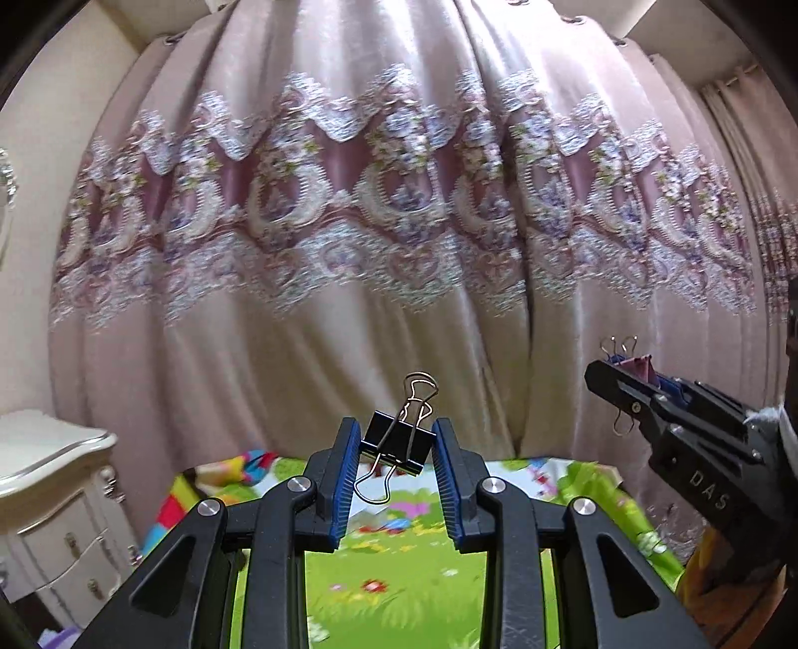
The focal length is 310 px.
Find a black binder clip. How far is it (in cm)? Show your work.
Location: (397, 442)
Edges: (369, 425), (429, 452)
Apparent span = √((429 − 369)² + (452 − 425)²) = 66 px
True span ≈ 2.6 cm
Depth = focal length × true span ÷ apparent span = 310 × 2.6 ÷ 66 = 12.2 cm
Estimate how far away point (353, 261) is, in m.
0.665
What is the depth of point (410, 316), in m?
0.660
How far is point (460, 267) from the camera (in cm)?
66.4
